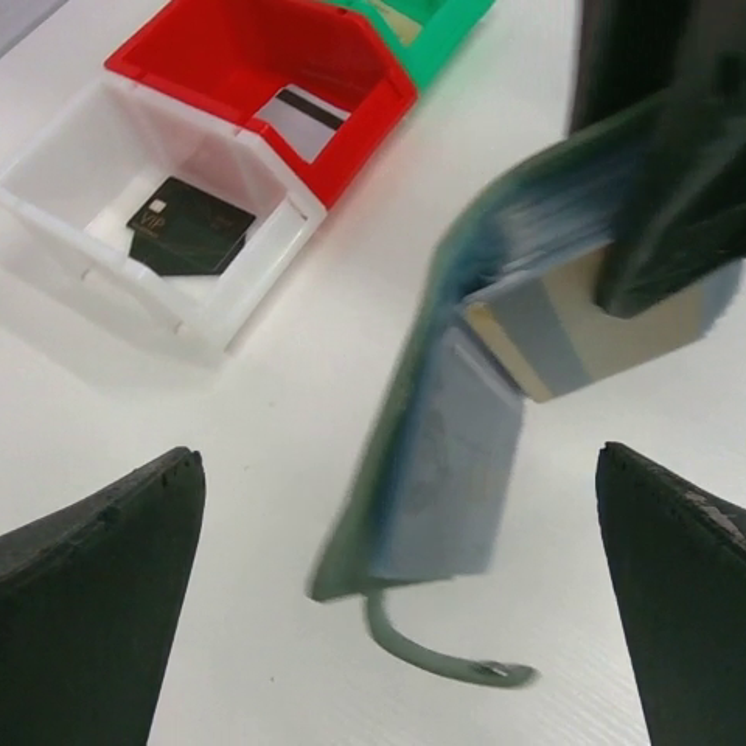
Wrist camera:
Should the white bin at <128, 139> be slid right or left to be centred horizontally, assuming the camera doesn't move?
a. left
b. right
b
With fingers that open to 25 cm, is the white bin at <128, 139> narrow enough for the gripper to close around it?
a. No
b. Yes
b
In the photo, compared with the red bin at <283, 66>, is the black card at <188, 226> down or up?
a. down
b. up
a
Horizontal direction for moving the red bin at <283, 66> to the white bin at <128, 139>? (left/right)
a. right
b. left
b
The spot occupied by the white bin at <128, 139> is where the black card at <188, 226> needs to end up; what move in the camera's left/right, up/down and forward/back directions gets it there?
a. right: 5 cm, down: 6 cm, forward: 0 cm
b. left: 5 cm, up: 6 cm, forward: 0 cm
c. right: 5 cm, up: 6 cm, forward: 0 cm
d. left: 5 cm, down: 6 cm, forward: 0 cm
b
